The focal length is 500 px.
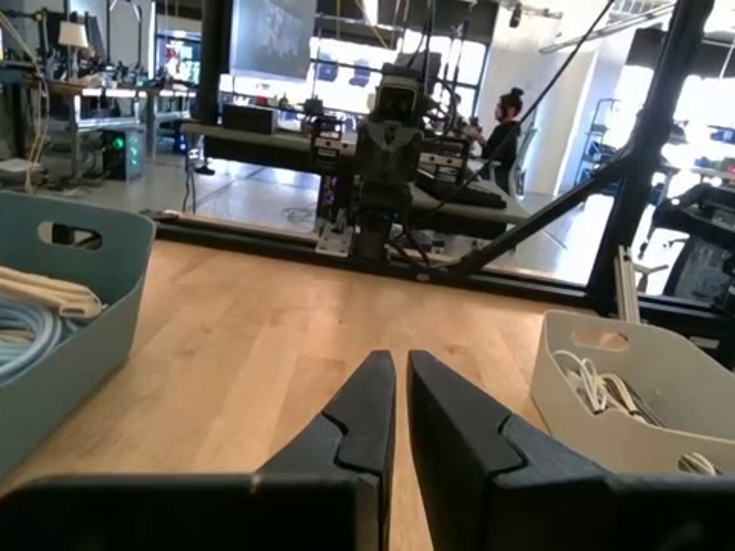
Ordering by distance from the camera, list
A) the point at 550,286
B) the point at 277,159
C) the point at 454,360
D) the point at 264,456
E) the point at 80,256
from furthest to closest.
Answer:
the point at 277,159, the point at 550,286, the point at 454,360, the point at 80,256, the point at 264,456

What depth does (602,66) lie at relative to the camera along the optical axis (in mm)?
4469

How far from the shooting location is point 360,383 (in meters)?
0.087

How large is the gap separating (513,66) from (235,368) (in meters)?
4.686

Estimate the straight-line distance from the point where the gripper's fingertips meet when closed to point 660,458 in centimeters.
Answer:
30.0

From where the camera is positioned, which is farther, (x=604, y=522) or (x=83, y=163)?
(x=83, y=163)

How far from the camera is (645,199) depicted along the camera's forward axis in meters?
0.743

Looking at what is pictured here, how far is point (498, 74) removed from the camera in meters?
4.454

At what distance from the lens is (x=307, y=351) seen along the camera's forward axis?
489 millimetres

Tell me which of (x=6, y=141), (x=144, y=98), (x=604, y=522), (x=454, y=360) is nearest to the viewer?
(x=604, y=522)

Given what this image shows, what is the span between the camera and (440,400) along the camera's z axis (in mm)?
81

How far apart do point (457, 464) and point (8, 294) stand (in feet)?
1.237

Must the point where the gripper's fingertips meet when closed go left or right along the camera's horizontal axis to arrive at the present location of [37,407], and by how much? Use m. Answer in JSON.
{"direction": "left", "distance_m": 0.206}

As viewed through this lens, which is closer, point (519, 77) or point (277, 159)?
point (277, 159)

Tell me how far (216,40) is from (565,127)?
422.4cm

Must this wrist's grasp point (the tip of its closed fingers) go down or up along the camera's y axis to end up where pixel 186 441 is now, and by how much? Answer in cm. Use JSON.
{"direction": "down", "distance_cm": 9.6}

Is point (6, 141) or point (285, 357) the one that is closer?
point (285, 357)

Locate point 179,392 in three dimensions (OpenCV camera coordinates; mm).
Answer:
(-151, 94, 391)

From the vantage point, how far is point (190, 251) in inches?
27.74

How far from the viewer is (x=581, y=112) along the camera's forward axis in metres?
4.515

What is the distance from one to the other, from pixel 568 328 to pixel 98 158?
4273 mm

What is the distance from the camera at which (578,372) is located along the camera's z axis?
465 millimetres

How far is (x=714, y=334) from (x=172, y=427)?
81.6 cm

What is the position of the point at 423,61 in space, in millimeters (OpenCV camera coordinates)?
(69, -265, 619)

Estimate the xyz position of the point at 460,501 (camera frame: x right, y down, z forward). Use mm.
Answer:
(13, 32, 71)

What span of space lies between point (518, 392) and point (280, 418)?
0.233 meters

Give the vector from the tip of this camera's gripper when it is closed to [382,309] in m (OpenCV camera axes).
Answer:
(0.011, 0.023, 0.507)
